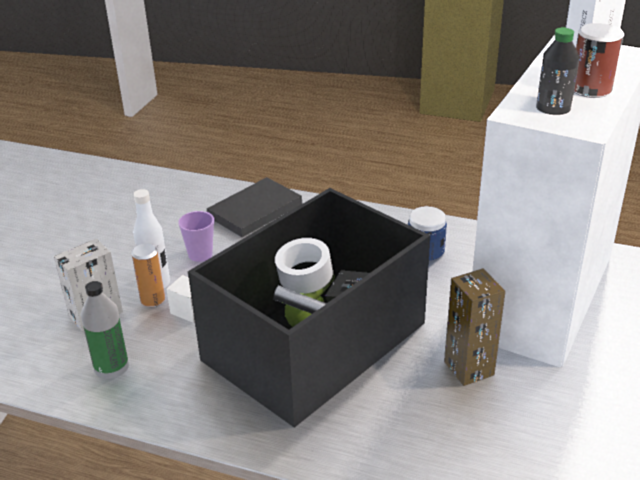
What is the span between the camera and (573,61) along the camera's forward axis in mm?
1385

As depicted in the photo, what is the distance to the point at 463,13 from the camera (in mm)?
4144

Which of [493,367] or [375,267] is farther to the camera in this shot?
[375,267]

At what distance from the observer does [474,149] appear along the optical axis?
4.21 meters

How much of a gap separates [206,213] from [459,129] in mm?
2680

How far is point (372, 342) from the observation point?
1.62m

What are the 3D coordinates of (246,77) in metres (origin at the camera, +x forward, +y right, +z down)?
(4.954, -0.425, -0.941)

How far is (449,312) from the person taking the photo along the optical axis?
1.58 metres

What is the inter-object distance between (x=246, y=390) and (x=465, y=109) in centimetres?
311.7

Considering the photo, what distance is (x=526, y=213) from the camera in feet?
4.89

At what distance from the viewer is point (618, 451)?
4.814 ft

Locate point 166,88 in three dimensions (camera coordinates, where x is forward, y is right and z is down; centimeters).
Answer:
(485.9, -87.2, -86.0)

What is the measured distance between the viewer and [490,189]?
150.1 centimetres

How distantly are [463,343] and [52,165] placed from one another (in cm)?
129.9

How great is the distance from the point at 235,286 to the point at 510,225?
53.1 centimetres

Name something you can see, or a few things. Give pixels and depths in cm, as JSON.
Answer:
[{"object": "box", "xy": [254, 206], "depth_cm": 207.4}]

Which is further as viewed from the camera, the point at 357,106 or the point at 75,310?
the point at 357,106
